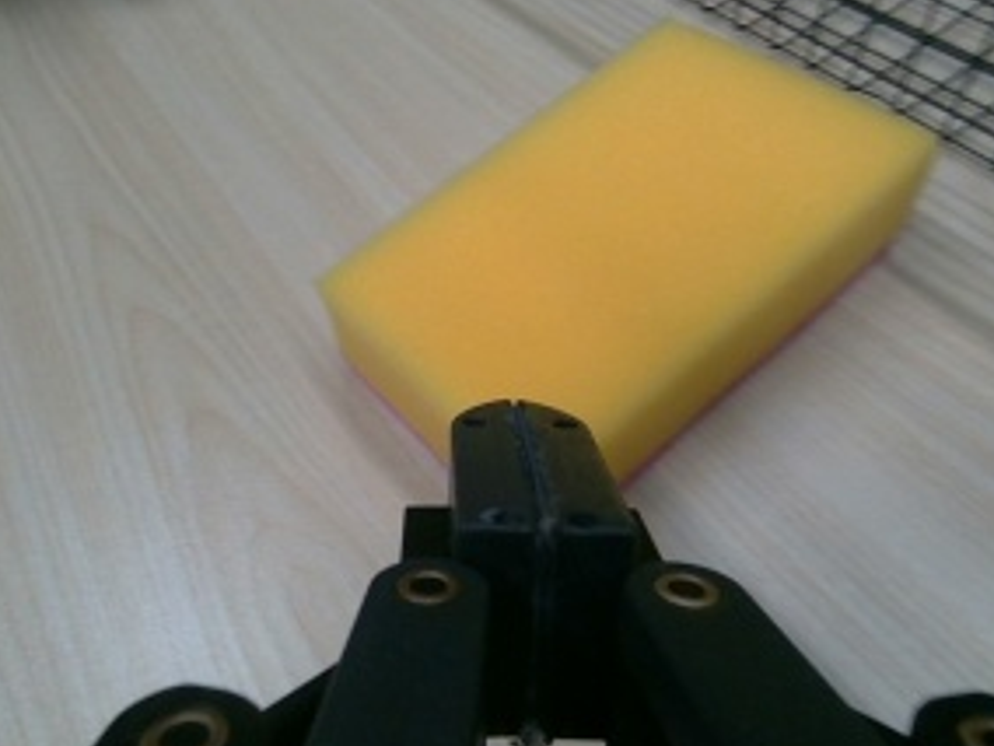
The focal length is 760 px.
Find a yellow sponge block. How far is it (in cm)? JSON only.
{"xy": [603, 271], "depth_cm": 14.7}
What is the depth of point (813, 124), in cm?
15.4
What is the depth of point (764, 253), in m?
0.14
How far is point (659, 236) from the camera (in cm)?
14.8
